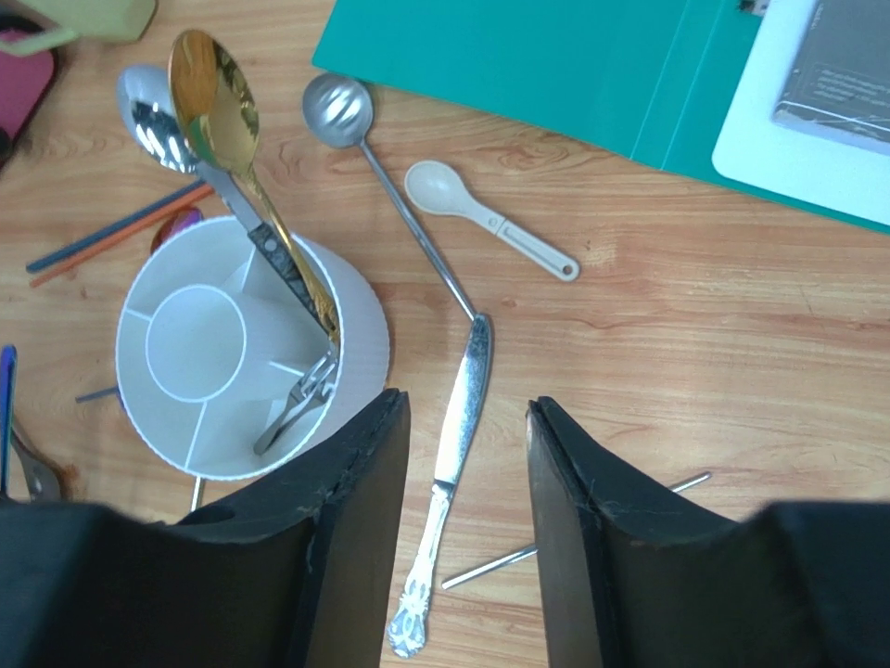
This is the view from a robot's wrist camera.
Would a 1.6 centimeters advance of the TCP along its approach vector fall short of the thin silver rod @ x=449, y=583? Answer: yes
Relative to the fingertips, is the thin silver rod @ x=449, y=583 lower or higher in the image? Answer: lower
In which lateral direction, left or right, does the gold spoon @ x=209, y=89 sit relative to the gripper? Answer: left
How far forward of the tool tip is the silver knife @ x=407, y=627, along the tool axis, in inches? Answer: 0.7
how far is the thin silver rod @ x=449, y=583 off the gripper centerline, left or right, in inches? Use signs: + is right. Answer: -0.5
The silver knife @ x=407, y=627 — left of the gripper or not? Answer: yes
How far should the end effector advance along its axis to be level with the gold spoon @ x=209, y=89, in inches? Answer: 7.2
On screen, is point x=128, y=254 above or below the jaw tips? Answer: above
